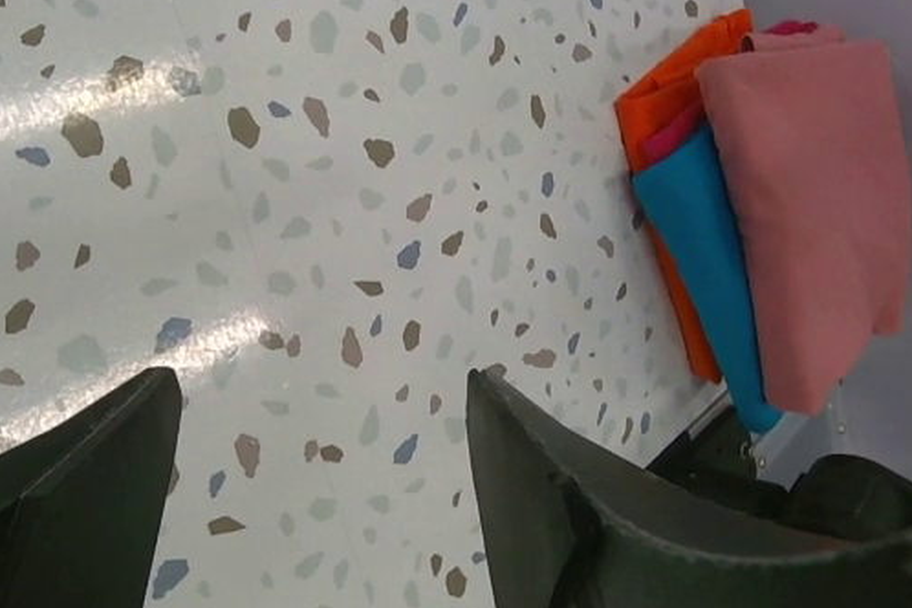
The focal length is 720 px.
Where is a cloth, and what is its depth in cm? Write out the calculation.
Pixel: (806, 121)
Edges: (790, 51), (856, 359)
Size in the image = sqrt((856 - 790)^2 + (359 - 51)^2) = 315 px
True size ≈ 21.3 cm
Distance from the camera = focal length * true size / size in the image = 720 * 21.3 / 315 = 48.7 cm
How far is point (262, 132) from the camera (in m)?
0.326
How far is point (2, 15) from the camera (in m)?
0.261
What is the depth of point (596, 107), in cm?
47.4
